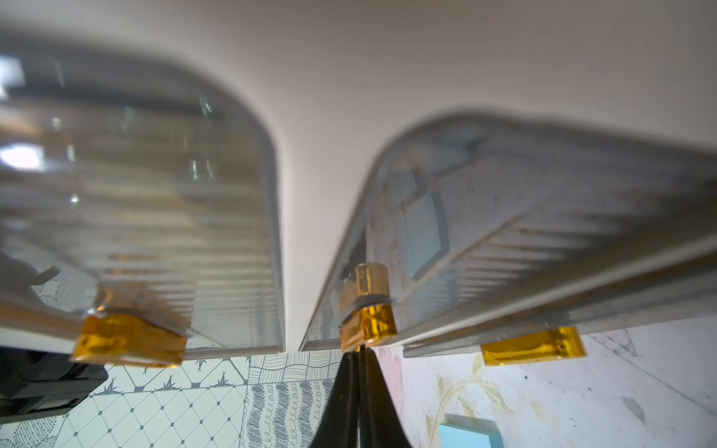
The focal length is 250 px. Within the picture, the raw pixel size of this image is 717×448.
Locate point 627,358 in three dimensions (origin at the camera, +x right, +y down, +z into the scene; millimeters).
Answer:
(134, 64, 123)

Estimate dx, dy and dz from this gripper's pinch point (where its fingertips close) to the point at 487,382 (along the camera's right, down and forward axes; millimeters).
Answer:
(109, 75, 112)

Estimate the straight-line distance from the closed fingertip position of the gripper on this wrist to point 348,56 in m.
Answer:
0.095

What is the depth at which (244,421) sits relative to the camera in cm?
56.0

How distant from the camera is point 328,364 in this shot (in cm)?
65.9

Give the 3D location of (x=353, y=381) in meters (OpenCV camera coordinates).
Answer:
(0.000, 0.047, 0.078)

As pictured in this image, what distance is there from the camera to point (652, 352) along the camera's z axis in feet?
0.376

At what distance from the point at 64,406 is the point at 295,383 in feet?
1.745

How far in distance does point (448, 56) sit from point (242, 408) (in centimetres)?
73.4

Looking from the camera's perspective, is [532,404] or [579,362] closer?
[579,362]

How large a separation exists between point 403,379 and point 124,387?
62.1cm

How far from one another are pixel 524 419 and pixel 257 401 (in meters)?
0.596

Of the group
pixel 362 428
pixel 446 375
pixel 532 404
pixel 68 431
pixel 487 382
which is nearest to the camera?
pixel 362 428

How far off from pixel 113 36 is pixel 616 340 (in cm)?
20.2

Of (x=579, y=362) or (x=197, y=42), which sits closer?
(x=197, y=42)

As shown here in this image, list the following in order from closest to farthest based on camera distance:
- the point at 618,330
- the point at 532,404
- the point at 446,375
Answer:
the point at 618,330, the point at 532,404, the point at 446,375

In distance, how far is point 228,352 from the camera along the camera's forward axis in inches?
6.11

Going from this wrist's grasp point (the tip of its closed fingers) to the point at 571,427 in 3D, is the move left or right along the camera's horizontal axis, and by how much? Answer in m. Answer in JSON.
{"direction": "right", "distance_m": 0.125}

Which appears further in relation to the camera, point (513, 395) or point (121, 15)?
point (513, 395)

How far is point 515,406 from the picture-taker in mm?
180

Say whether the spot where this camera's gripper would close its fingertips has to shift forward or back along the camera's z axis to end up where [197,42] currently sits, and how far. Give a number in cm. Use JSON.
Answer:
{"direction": "back", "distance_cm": 6.8}

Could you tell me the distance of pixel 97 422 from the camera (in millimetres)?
514

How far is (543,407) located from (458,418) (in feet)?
0.337

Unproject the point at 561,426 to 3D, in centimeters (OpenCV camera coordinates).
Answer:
(12.4, 11.6, 15.0)

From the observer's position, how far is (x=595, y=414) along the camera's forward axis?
134mm

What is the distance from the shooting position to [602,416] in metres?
0.132

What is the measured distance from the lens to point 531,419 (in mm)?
169
